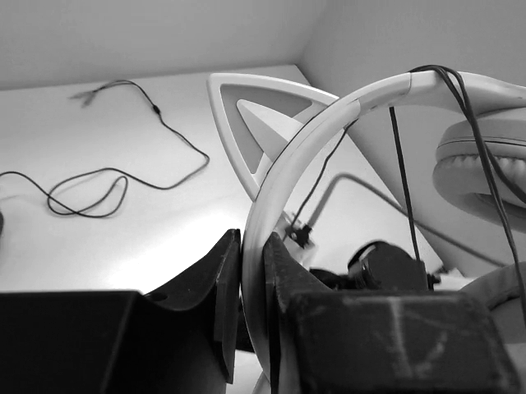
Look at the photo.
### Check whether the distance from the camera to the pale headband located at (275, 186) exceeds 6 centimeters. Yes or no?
Yes.

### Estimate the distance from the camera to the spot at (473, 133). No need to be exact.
~13 centimeters.

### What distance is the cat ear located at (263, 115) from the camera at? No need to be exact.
~13 centimeters.

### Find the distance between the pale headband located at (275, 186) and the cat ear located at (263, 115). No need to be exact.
~3 centimeters.

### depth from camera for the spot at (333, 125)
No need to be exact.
~13 centimeters.

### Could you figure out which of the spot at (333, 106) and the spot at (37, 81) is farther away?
The spot at (37, 81).

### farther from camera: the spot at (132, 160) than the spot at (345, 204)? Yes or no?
No.

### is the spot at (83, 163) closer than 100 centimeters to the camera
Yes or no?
Yes.

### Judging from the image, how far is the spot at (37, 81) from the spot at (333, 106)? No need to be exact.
~70 centimeters.

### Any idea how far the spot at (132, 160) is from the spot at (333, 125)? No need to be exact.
~57 centimeters.

